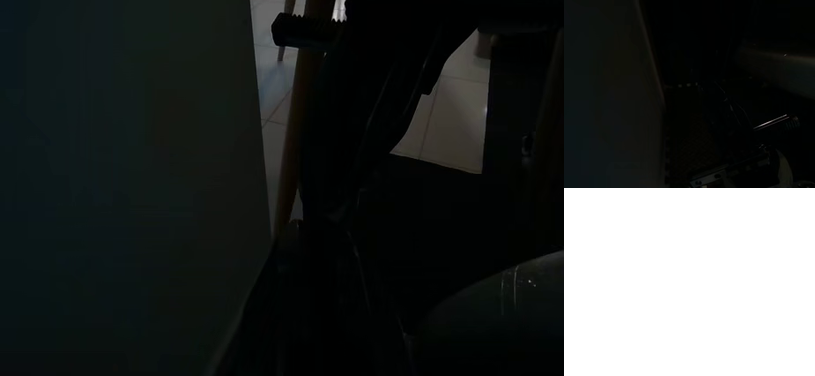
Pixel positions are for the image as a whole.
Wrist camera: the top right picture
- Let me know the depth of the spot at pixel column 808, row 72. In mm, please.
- It's roughly 266 millimeters from the lens.
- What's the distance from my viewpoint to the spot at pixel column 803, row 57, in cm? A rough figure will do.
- The depth is 27 centimeters.
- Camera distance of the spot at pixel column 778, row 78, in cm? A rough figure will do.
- About 32 centimeters from the camera.
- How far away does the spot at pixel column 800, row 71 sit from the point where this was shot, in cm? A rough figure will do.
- The spot at pixel column 800, row 71 sits about 27 centimeters away.
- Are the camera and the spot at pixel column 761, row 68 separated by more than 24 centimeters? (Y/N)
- Y
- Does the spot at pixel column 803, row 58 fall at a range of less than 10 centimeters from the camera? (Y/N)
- N
